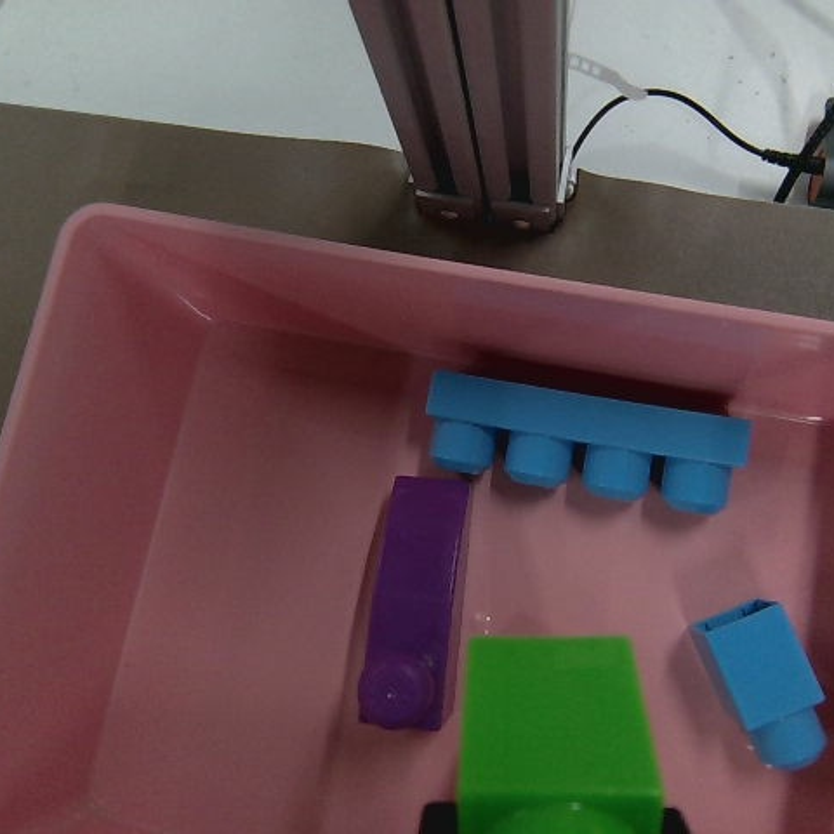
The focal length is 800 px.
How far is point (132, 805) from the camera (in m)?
0.334
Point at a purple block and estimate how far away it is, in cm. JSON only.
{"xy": [407, 681], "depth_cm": 28.0}
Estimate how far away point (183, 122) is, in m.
0.514
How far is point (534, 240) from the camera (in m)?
0.363
